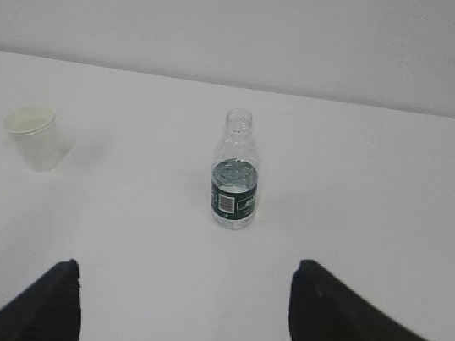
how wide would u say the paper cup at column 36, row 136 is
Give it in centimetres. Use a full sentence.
In reality, the paper cup at column 36, row 136 is 6.8 centimetres wide.
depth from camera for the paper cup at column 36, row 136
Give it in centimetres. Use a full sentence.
The depth of the paper cup at column 36, row 136 is 61.3 centimetres.
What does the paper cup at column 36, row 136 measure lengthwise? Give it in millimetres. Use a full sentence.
In real life, the paper cup at column 36, row 136 is about 101 millimetres long.
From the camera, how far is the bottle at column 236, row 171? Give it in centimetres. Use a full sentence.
The camera sees the bottle at column 236, row 171 at a depth of 49.7 centimetres.
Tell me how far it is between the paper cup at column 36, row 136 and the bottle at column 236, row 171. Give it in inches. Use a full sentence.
The 3D distance between the paper cup at column 36, row 136 and the bottle at column 236, row 171 comes to 12.1 inches.
